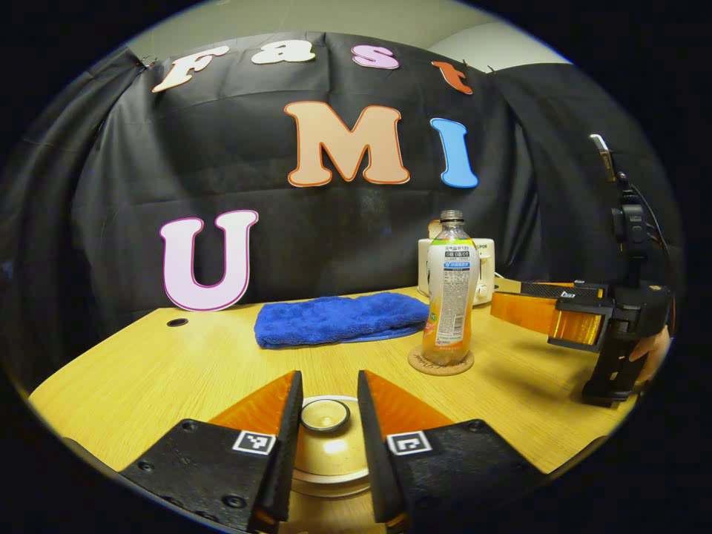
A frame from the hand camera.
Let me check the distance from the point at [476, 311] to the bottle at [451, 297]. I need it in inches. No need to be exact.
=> It's about 10 inches.
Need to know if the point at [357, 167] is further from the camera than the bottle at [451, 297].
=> yep
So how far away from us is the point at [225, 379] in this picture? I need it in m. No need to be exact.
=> Looks like 0.23 metres.
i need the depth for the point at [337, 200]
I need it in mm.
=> It's about 618 millimetres away.
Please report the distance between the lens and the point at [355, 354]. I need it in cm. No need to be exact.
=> Depth: 31 centimetres.
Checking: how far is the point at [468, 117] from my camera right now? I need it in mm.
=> About 693 millimetres from the camera.
